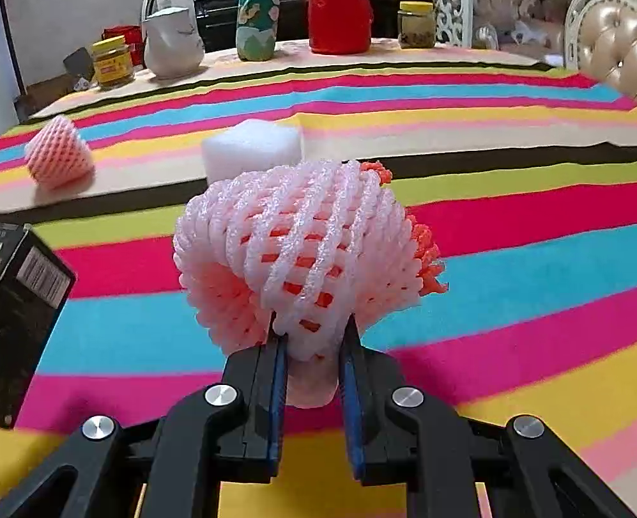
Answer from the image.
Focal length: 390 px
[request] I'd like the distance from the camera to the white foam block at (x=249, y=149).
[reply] 26.3 cm
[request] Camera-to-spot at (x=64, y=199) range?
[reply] 35.4 cm
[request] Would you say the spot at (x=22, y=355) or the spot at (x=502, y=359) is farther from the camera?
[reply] The spot at (x=502, y=359)
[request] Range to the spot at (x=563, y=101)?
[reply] 51.7 cm
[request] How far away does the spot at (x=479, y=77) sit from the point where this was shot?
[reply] 60.3 cm
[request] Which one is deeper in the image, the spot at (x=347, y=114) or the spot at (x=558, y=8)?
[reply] The spot at (x=558, y=8)
